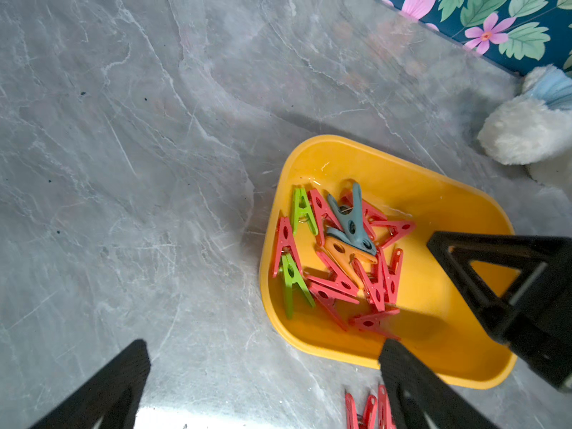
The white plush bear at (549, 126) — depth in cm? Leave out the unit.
29.0

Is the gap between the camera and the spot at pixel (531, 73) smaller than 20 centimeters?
No

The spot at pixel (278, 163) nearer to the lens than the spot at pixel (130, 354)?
No

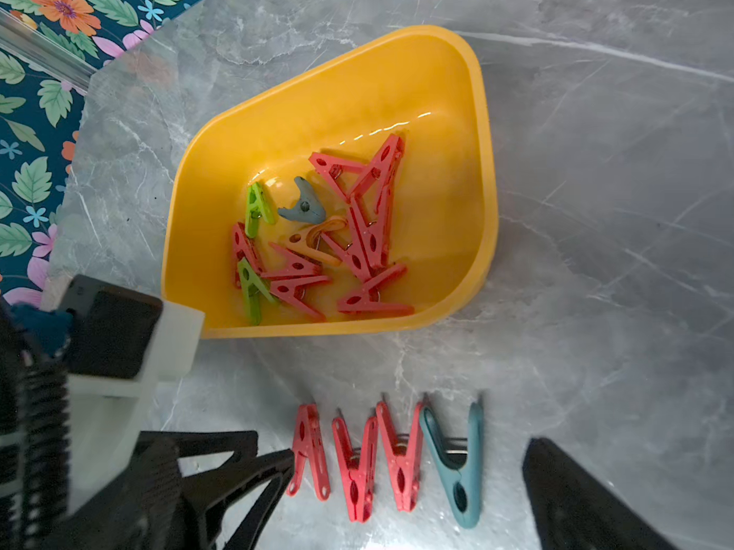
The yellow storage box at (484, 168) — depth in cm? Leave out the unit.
17.0

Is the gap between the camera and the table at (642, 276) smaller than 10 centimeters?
No

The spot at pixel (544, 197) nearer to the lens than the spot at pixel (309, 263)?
Yes

